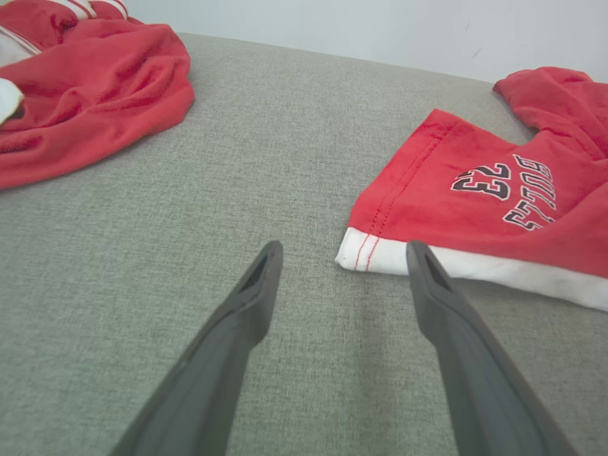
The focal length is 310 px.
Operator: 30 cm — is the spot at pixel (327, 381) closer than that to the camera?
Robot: yes
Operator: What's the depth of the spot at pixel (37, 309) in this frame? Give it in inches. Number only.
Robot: 5.6
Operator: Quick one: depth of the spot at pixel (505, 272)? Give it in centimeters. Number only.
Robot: 14.2
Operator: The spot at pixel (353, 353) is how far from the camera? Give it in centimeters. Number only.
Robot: 13.4
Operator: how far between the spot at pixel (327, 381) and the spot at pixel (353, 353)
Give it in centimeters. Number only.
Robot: 1.6
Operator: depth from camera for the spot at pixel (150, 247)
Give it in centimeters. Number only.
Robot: 16.2
